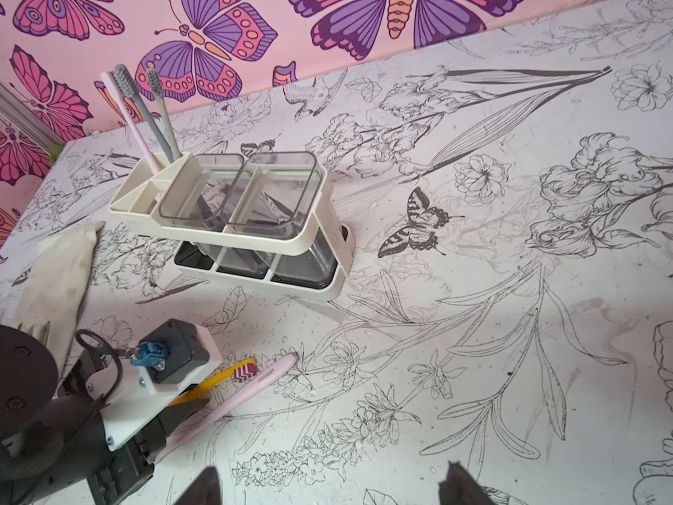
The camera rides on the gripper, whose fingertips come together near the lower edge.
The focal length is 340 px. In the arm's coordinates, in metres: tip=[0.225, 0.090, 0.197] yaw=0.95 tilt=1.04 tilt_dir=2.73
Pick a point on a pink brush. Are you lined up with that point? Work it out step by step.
Pink brush: at (270, 376)
Going straight down, the gripper lands at: (418, 501)
Error right in the image ≈ -0.124 m
Error up in the image ≈ 0.097 m
Image right, in the arm's axes = (cos(yaw), sin(yaw)) = (cos(0.95), sin(0.95)) = (0.582, 0.813)
Image up, in the arm's axes = (-sin(yaw), cos(yaw)) = (-0.813, 0.582)
Move = error right × image right + error up × image up = -0.124 × (0.582, 0.813) + 0.097 × (-0.813, 0.582) = (-0.151, -0.044) m
New position = tip + move = (0.225, 0.090) + (-0.151, -0.044) = (0.074, 0.046) m
Length of the move = √((-0.151)² + (-0.044)²) = 0.157 m
Lined up (within 0.02 m)? 0.157 ≥ 0.02, so no
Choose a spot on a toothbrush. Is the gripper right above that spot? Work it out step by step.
Toothbrush: at (154, 163)
Going straight down, the gripper lands at: (418, 501)
Error right in the image ≈ -0.231 m
Error up in the image ≈ 0.295 m
Image right, in the arm's axes = (cos(yaw), sin(yaw)) = (cos(0.95), sin(0.95)) = (0.582, 0.813)
Image up, in the arm's axes = (-sin(yaw), cos(yaw)) = (-0.813, 0.582)
Move = error right × image right + error up × image up = -0.231 × (0.582, 0.813) + 0.295 × (-0.813, 0.582) = (-0.374, -0.016) m
New position = tip + move = (0.225, 0.090) + (-0.374, -0.016) = (-0.149, 0.074) m
Length of the move = √((-0.374)² + (-0.016)²) = 0.374 m
Lined up (within 0.02 m)? 0.374 ≥ 0.02, so no
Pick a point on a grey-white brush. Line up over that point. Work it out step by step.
Grey-white brush: at (157, 88)
Going straight down, the gripper lands at: (418, 501)
Error right in the image ≈ -0.174 m
Error up in the image ≈ 0.301 m
Image right, in the arm's axes = (cos(yaw), sin(yaw)) = (cos(0.95), sin(0.95)) = (0.582, 0.813)
Image up, in the arm's axes = (-sin(yaw), cos(yaw)) = (-0.813, 0.582)
Move = error right × image right + error up × image up = -0.174 × (0.582, 0.813) + 0.301 × (-0.813, 0.582) = (-0.346, 0.034) m
New position = tip + move = (0.225, 0.090) + (-0.346, 0.034) = (-0.121, 0.124) m
Length of the move = √((-0.346)² + 0.034²) = 0.348 m
Already lined up (within 0.02 m)? 0.348 ≥ 0.02, so no
